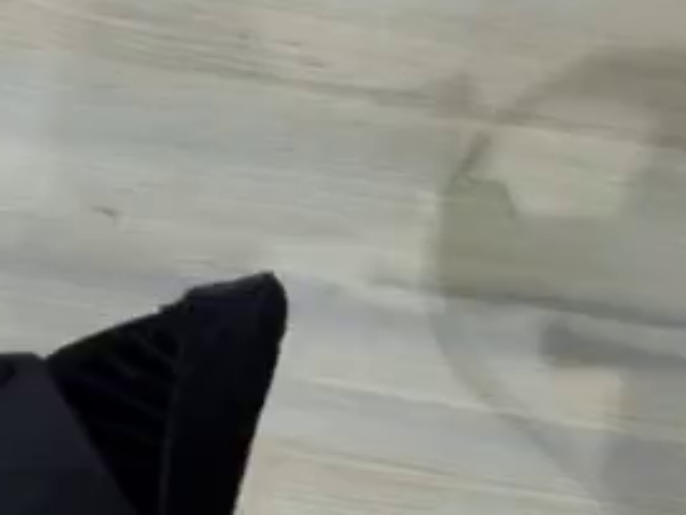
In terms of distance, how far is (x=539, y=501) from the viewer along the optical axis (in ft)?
1.524

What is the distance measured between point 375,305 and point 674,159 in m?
0.164

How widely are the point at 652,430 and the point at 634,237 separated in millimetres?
99

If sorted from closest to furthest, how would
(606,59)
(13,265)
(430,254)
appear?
(606,59)
(430,254)
(13,265)

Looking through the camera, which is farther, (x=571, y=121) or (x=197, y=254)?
(x=197, y=254)

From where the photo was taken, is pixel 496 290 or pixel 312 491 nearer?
pixel 496 290

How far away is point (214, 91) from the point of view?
46.3 cm

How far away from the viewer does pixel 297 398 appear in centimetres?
48.0

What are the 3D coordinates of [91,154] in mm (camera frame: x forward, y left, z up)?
(480, 122, 52)

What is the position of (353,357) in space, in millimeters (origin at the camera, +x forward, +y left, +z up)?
(471, -6, -51)

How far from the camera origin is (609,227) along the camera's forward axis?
436 mm

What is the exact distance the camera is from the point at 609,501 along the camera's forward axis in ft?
1.501

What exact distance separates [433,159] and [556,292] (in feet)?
0.294

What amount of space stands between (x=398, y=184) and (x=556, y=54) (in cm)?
10.0

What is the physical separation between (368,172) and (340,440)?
139mm

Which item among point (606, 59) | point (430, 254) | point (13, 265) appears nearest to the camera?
point (606, 59)

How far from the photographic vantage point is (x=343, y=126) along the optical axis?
1.488 ft

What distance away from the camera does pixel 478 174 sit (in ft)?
1.458

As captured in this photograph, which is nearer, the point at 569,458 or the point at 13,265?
the point at 569,458

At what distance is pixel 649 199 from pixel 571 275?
0.053m

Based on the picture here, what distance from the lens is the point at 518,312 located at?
451 mm

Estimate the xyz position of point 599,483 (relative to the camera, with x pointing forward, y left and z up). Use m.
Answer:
(0.457, -0.130, -0.115)

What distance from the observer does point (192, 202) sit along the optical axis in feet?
1.555
